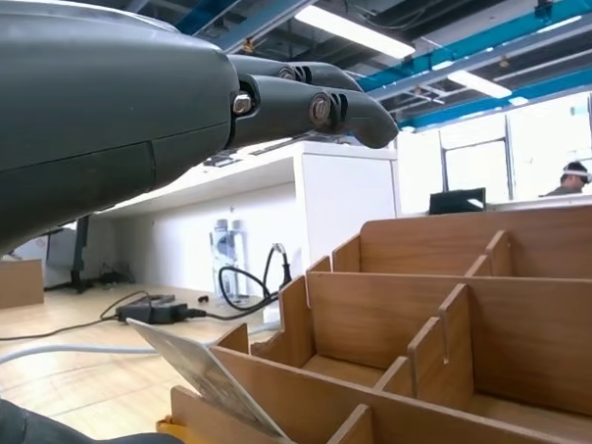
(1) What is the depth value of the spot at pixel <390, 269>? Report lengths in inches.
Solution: 10.8 in
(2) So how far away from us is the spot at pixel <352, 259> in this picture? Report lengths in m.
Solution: 0.286 m
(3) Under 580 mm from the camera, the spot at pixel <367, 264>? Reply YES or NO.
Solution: YES
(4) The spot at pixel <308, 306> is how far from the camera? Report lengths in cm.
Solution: 26.0 cm
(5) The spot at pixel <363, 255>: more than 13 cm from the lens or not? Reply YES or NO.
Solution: YES
